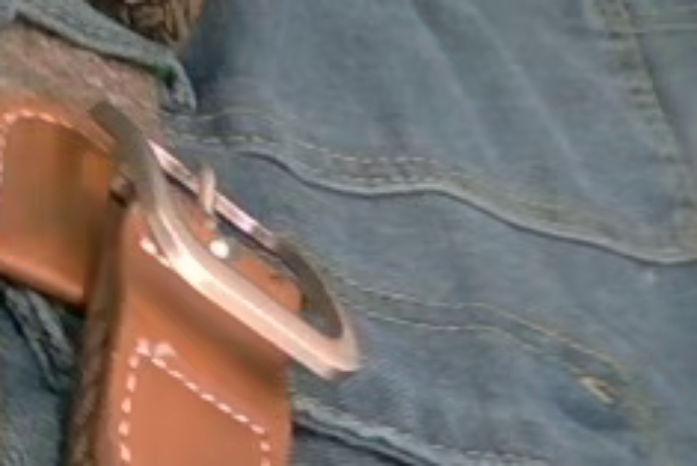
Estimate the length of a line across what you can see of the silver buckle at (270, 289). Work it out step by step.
True size ≈ 4.1 cm
Opposite edges: (117, 158), (358, 364)
Size in pixels = √((358 - 117)² + (364 - 158)²) = 317 px
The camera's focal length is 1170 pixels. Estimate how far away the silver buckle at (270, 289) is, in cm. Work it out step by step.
Depth = focal length · true size / size in pixels = 1170 · 4.1 / 317 = 15.1 cm
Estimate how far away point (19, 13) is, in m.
0.169
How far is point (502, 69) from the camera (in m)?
0.320
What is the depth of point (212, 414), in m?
0.131
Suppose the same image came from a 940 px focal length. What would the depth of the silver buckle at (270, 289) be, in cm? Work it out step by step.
Depth = focal length · true size / size in pixels = 940 · 4.1 / 317 = 12.2 cm
